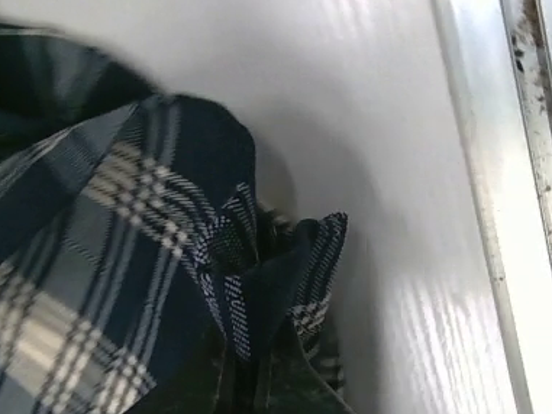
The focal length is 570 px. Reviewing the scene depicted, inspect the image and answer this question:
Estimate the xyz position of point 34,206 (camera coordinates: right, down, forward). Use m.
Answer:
(-0.075, 0.000, 0.176)

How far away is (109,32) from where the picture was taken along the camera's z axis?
199 mm

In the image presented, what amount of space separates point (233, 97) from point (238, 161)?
35 millimetres

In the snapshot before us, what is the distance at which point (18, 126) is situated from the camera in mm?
194

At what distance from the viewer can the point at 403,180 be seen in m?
0.18

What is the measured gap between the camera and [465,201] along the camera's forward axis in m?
0.17

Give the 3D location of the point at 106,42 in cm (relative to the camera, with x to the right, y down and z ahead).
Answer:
(-5.8, -5.6, 20.0)

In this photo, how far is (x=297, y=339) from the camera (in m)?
0.12

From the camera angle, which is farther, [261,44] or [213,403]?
[261,44]

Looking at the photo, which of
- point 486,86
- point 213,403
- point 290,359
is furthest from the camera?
point 486,86

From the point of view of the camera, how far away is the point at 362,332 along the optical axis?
0.19 metres

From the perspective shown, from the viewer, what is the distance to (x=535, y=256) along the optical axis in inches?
6.72

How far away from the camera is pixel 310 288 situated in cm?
14.9

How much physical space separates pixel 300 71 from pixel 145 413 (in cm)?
12.5

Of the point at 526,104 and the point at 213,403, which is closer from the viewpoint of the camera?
the point at 213,403

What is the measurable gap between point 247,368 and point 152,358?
0.06m

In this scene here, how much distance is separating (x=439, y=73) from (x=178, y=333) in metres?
0.10
